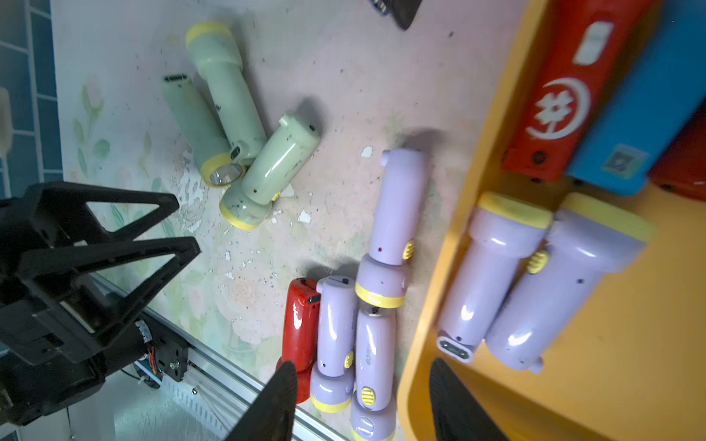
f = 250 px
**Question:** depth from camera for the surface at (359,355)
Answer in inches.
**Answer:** About 9.0 inches

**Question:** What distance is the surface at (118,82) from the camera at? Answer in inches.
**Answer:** About 14.0 inches

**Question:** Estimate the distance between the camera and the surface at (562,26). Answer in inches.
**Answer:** About 5.8 inches

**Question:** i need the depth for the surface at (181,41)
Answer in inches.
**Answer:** About 11.8 inches

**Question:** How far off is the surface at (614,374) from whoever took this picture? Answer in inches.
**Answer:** About 7.3 inches

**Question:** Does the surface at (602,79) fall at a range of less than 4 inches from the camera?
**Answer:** No

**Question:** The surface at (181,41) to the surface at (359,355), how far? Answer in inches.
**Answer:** About 15.5 inches

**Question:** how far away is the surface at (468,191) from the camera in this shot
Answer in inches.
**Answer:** About 5.6 inches

